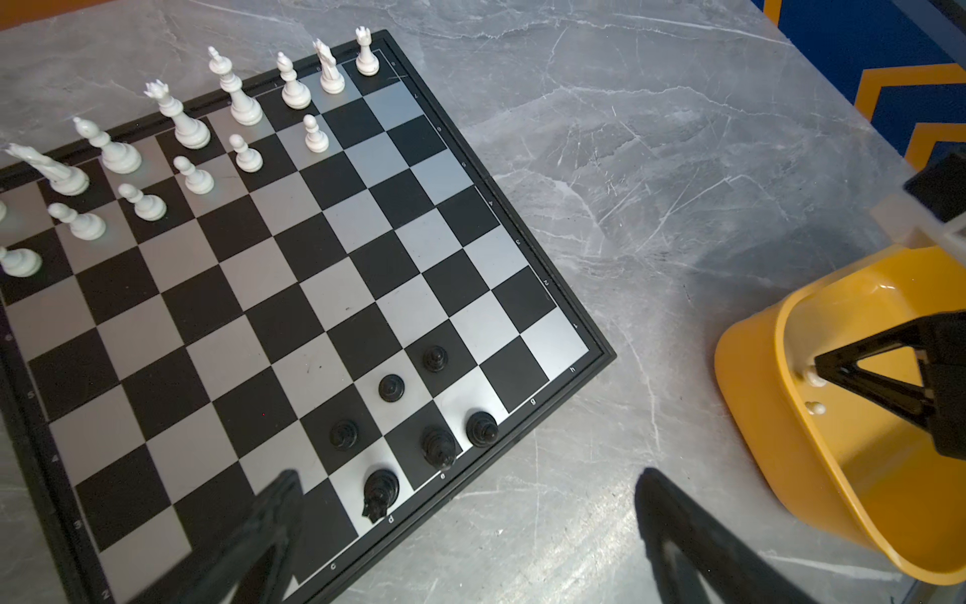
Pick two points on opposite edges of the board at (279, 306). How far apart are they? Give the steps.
Actual span ≈ 31.7 cm
Endpoints: (202, 97), (373, 562)
Span in the image = √((373 - 202)² + (562 - 97)²) = 495 px
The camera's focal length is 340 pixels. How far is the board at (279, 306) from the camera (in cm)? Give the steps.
Depth = focal length · actual span / span in the image = 340 · 31.7 / 495 = 21.8 cm
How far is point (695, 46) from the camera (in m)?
0.38
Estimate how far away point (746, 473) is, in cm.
25.2
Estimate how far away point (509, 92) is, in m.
0.32
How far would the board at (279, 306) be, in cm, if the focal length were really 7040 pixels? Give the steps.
Depth = focal length · actual span / span in the image = 7040 · 31.7 / 495 = 450.8 cm
